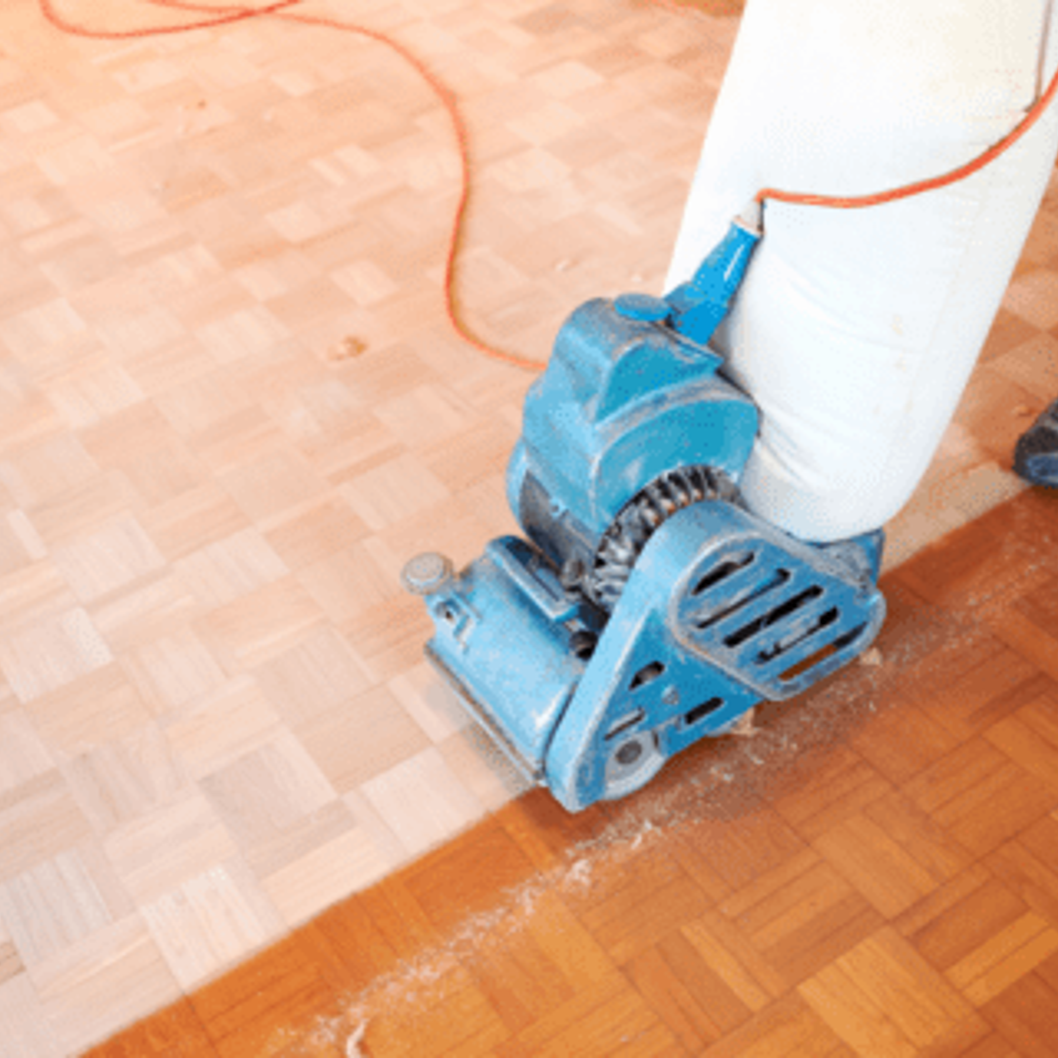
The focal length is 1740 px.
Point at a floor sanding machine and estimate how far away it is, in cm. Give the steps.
Pixel: (643, 560)
Edge pixels: (583, 805), (755, 209)
Size in the image = √((755 − 583)² + (805 − 209)²) = 620 px
Real size ≈ 72.5 cm
Distance from the camera = focal length × real size / size in the image = 1740 × 72.5 / 620 = 203.5 cm
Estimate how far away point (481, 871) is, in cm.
209.1
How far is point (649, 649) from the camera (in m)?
2.00
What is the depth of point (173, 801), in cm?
217.5
